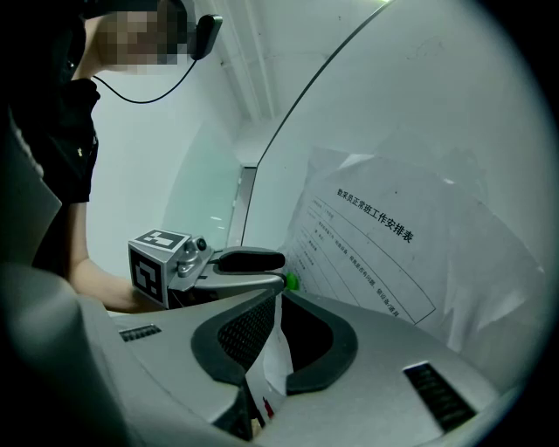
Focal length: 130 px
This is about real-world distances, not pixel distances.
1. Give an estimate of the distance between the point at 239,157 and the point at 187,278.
Around 2.018 meters.
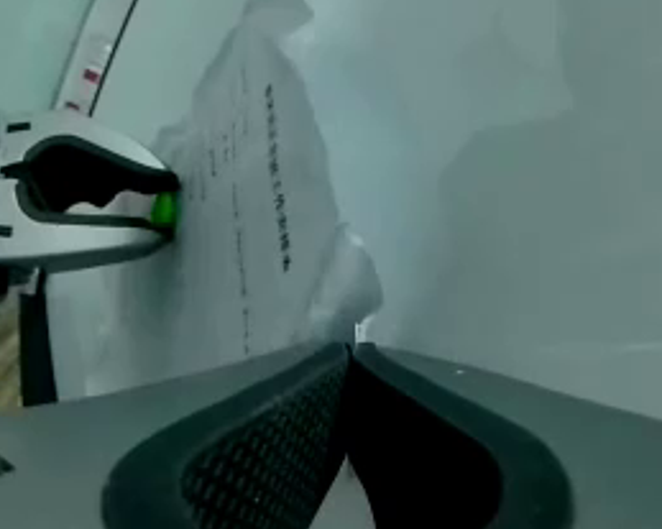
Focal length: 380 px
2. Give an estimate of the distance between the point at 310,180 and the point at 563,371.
Around 0.103 meters.
